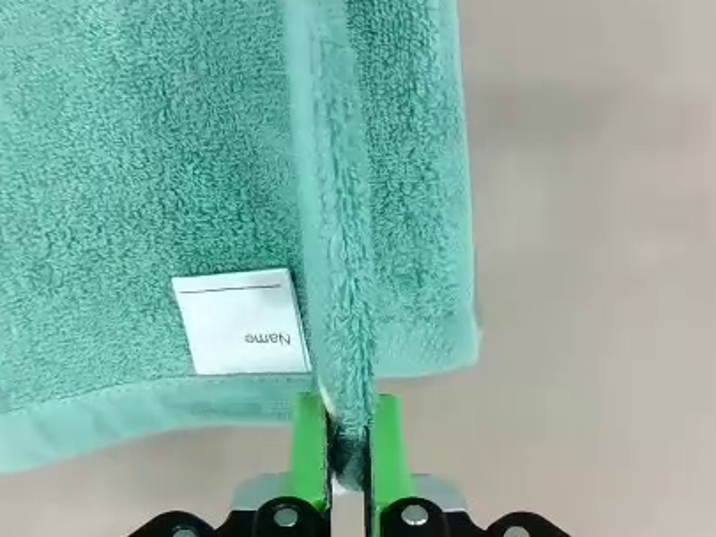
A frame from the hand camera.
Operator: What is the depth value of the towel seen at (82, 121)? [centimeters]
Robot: 15 centimetres
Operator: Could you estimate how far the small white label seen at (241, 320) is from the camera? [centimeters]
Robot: 16 centimetres
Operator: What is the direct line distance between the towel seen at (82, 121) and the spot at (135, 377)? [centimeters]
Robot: 7 centimetres
